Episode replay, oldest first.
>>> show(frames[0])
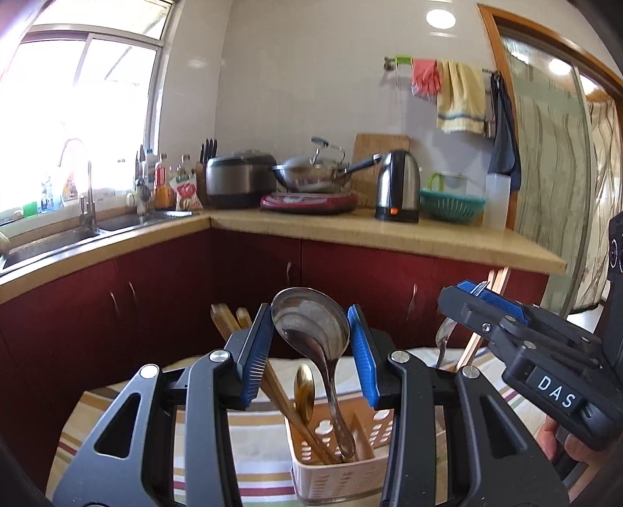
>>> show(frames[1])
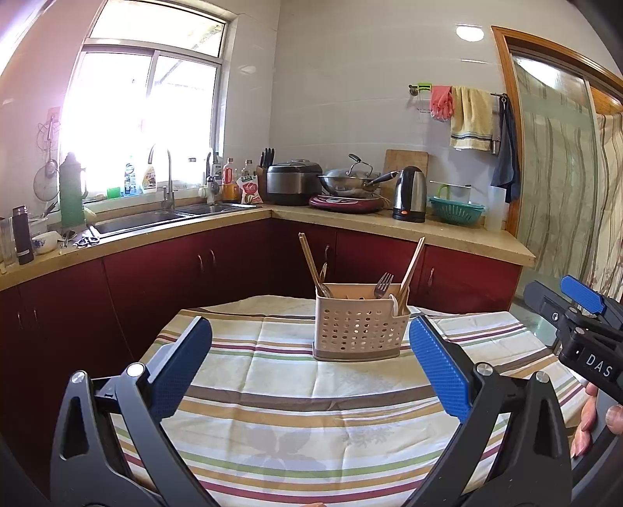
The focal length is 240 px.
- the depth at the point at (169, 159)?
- 103.0 cm
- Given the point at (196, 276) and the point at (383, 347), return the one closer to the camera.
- The point at (383, 347)
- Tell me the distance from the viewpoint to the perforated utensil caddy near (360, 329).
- 42.5 cm
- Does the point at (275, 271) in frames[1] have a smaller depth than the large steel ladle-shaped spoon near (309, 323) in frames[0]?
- No
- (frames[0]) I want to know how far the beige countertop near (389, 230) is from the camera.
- 60.4 cm
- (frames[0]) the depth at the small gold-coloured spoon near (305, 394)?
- 14.1 cm
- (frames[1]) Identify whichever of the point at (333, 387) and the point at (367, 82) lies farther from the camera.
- The point at (367, 82)
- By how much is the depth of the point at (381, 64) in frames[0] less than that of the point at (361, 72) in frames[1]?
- 34.0 cm
